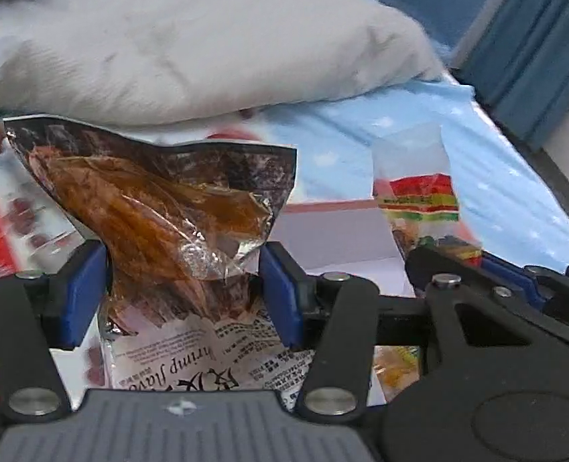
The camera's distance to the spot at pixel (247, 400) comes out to 3 inches.
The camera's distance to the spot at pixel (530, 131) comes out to 91 inches.
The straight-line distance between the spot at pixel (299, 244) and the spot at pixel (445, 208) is 13 inches.
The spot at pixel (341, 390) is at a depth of 3 inches.
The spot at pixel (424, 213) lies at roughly 8 inches from the camera.
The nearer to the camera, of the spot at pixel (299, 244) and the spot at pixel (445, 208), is the spot at pixel (445, 208).
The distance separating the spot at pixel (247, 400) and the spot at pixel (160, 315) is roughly 4 inches.
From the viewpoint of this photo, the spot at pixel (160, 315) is 6 inches away.
